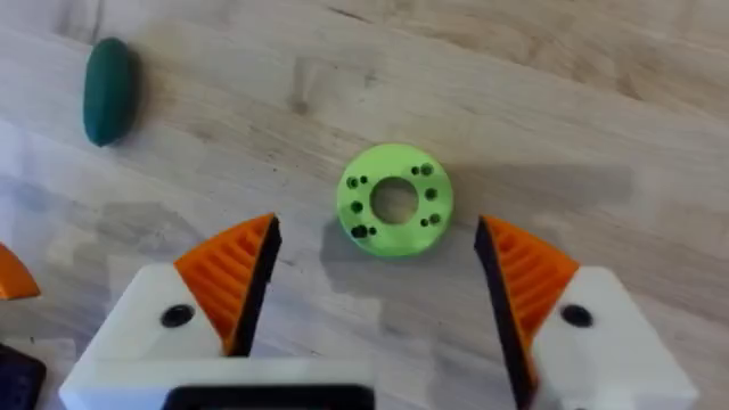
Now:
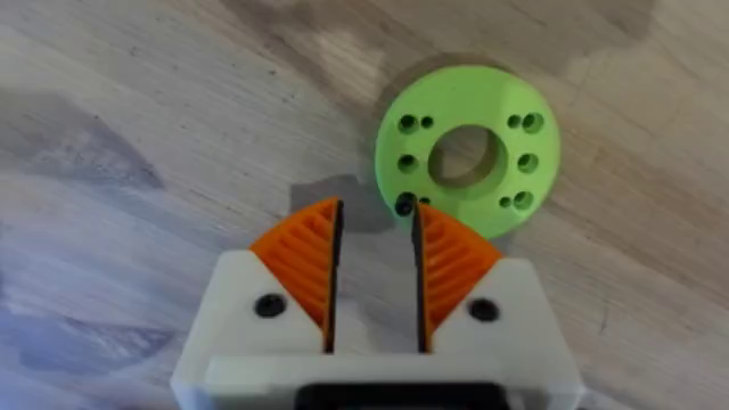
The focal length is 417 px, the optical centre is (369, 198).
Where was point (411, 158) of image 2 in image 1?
[360, 204]
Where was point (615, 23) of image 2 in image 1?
[467, 109]
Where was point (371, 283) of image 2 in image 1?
[354, 301]
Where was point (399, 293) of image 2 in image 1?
[375, 307]
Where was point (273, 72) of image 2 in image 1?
[275, 170]
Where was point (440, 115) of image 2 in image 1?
[370, 174]
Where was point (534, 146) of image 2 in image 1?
[432, 183]
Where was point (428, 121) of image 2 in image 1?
[364, 178]
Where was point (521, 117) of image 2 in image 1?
[418, 167]
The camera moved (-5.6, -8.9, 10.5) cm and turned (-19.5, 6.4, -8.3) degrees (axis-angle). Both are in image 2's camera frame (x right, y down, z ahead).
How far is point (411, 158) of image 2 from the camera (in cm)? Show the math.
In image 1: (360, 204)
Lens distortion: small
Corrected for the turn = (360, 204) rotated by (19.5, -6.4, 8.3) degrees = (321, 52)
Shift in y = 52 - 158 = -106 px
Pixels from centre = 52 - 198 = -146 px
Depth = (focal length · move down - pixels from centre · move ahead) / shift = (417 · (-8.9) - (-146) · 10.5) / (-106) = (-3711.3 - (-1533)) / (-106) = -2178.3 / (-106) = 20.6 cm
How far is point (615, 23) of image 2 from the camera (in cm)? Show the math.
In image 1: (467, 109)
Lens distortion: small
Corrected for the turn = (467, 109) rotated by (19.5, -6.4, 8.3) degrees = (453, -39)
Shift in x = 453 - 615 = -162 px
Pixels from centre = 453 - 369 = 84 px
Depth = (focal length · move right - pixels from centre · move ahead) / shift = (417 · (-5.6) - 84 · 10.5) / (-162) = (-2335.2 - 882) / (-162) = -3217.2 / (-162) = 19.9 cm
